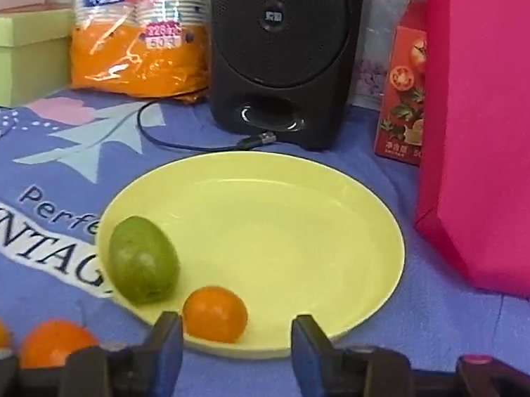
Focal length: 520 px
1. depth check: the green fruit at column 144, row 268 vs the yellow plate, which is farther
the yellow plate
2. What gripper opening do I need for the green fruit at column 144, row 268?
39 mm
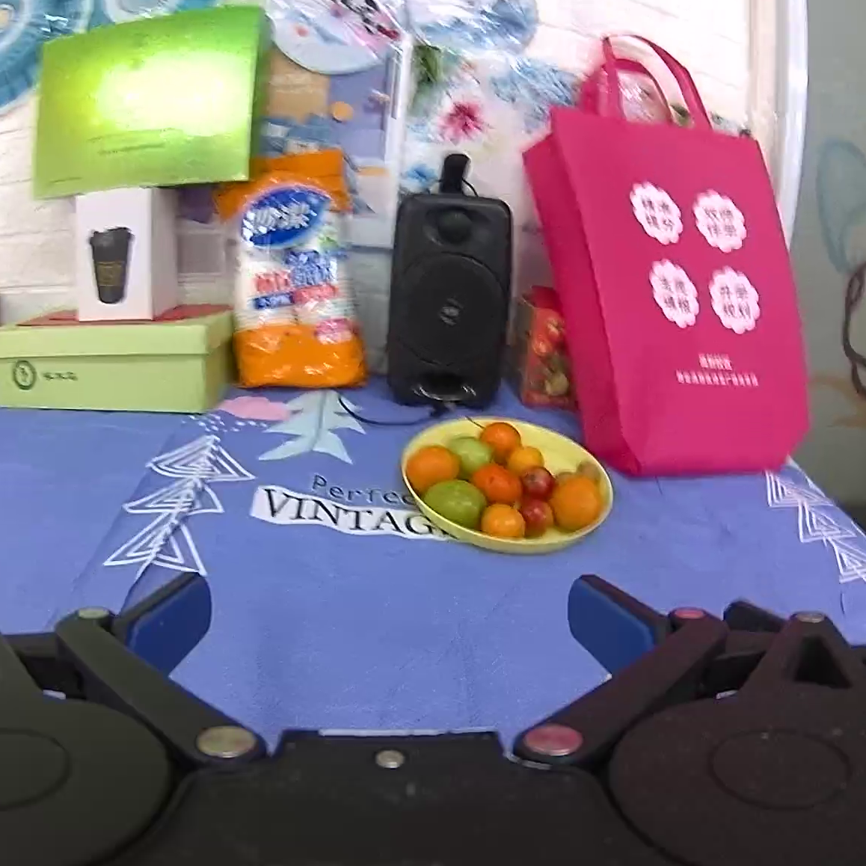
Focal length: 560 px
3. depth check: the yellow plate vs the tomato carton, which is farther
the tomato carton
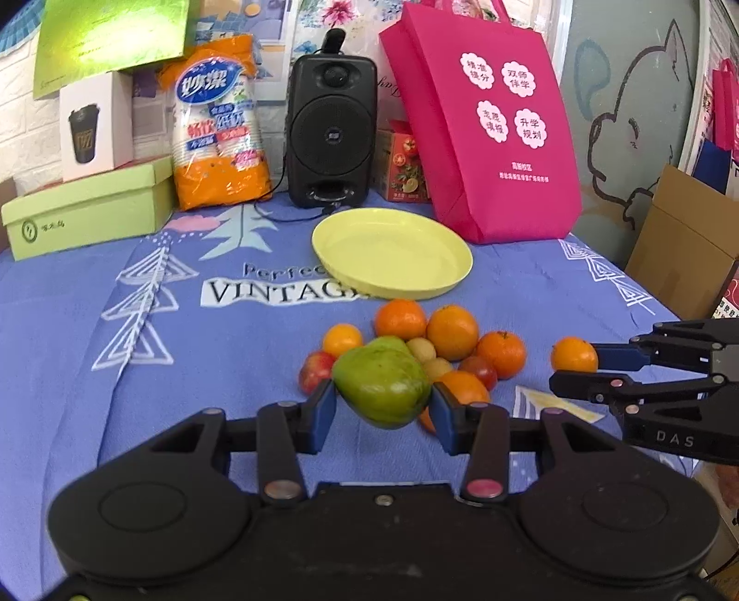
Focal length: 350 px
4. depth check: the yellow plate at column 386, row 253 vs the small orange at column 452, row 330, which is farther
the yellow plate
